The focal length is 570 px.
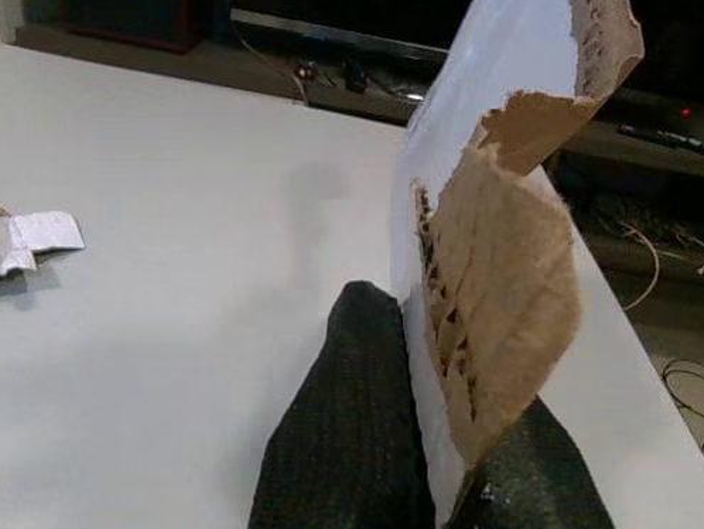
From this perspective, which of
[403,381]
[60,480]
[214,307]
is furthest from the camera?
[214,307]

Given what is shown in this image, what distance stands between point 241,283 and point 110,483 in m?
0.131

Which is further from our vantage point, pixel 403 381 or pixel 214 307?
pixel 214 307

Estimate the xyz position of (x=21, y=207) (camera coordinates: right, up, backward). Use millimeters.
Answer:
(-190, 33, -331)

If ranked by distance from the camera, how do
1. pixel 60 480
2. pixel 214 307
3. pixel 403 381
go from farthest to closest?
pixel 214 307 → pixel 60 480 → pixel 403 381

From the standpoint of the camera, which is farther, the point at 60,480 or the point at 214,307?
the point at 214,307

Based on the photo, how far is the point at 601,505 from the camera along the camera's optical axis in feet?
0.210

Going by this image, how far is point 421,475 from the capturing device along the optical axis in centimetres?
6.2

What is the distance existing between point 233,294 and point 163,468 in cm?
11.0

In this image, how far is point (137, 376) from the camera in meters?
0.238

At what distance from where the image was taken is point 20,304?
0.861ft

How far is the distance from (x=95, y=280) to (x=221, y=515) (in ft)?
0.483

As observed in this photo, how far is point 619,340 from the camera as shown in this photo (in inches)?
13.19

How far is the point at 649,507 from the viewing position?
0.232 m

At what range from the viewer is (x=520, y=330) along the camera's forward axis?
0.201 ft

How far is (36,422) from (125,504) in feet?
0.168

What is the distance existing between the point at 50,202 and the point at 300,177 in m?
0.172

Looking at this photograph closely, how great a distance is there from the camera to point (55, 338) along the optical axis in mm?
248

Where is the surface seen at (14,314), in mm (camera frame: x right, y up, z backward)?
(-150, -22, -257)

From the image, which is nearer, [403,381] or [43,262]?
[403,381]

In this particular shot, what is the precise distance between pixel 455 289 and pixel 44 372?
0.720ft

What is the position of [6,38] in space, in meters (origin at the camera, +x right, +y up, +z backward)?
(-0.622, 0.406, -1.033)

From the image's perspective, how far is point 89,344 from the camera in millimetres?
249
